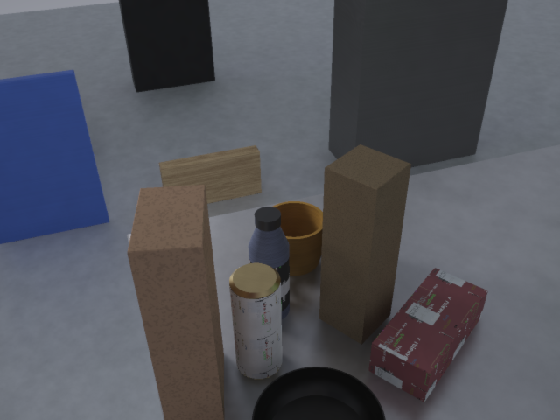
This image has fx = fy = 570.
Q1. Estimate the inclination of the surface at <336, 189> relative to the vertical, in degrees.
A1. 0°.

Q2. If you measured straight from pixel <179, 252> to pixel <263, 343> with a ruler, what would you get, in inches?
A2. 7.6 inches.

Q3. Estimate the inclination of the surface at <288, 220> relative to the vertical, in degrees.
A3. 3°.

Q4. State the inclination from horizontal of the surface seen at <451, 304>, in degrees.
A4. 0°.

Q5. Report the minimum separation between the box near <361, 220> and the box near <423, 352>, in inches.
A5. 0.9 inches.

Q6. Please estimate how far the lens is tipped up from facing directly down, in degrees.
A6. 54°.

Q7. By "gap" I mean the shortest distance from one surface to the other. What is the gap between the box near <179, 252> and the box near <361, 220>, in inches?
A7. 5.0 inches.

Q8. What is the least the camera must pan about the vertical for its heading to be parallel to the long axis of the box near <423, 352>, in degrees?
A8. 39°.

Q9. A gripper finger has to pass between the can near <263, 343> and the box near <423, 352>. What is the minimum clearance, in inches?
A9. 3.9 inches.

